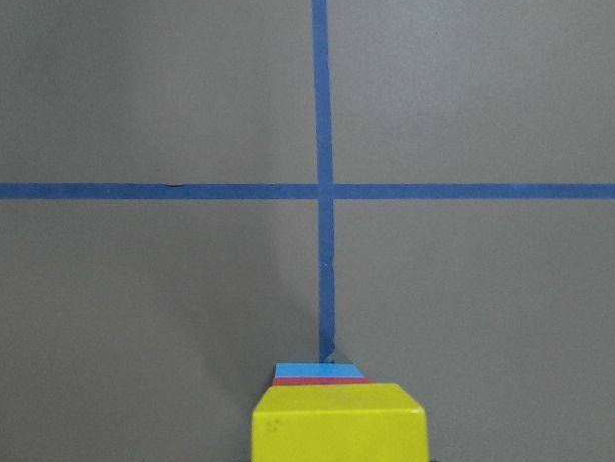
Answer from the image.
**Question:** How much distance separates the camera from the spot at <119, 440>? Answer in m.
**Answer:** About 0.278m

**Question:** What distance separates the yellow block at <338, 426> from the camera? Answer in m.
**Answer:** About 0.146m

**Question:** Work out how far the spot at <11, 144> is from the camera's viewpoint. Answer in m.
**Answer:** About 0.292m

